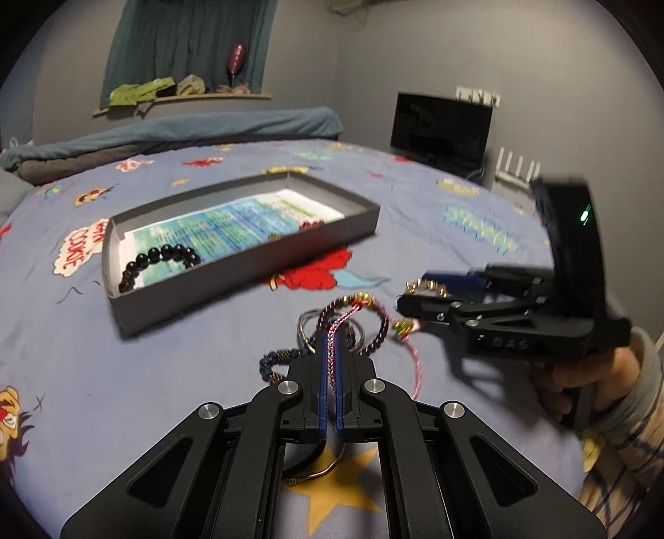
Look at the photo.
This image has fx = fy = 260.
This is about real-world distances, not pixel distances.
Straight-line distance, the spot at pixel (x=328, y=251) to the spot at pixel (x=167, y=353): 17.9 cm.
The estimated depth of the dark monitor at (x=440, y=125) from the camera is 132.0 cm.
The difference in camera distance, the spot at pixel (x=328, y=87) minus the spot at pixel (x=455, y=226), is 174.7 cm.
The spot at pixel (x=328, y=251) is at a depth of 26.2 cm.
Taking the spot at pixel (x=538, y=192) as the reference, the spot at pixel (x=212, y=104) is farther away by 152.6 cm.
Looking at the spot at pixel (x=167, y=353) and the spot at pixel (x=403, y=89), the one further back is the spot at pixel (x=403, y=89).
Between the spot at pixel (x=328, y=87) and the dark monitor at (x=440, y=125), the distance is 144.7 cm.
